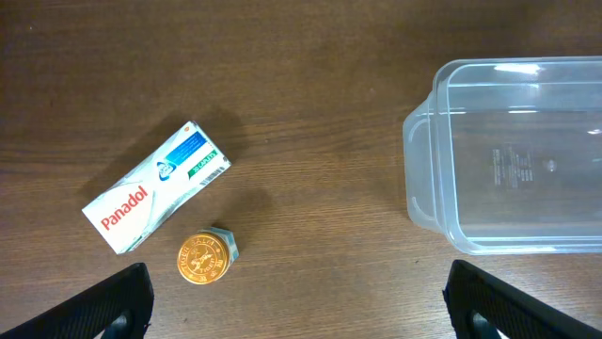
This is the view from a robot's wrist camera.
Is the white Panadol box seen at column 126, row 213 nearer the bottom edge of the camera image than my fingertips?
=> No
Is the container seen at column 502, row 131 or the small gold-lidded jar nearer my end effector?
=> The small gold-lidded jar
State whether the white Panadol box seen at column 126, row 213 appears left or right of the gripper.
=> Left
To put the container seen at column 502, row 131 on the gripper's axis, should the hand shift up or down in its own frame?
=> Down
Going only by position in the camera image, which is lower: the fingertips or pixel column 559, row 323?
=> Pixel column 559, row 323
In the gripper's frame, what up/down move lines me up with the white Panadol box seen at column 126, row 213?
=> 73 millimetres down
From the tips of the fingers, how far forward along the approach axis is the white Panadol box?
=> Around 142 millimetres
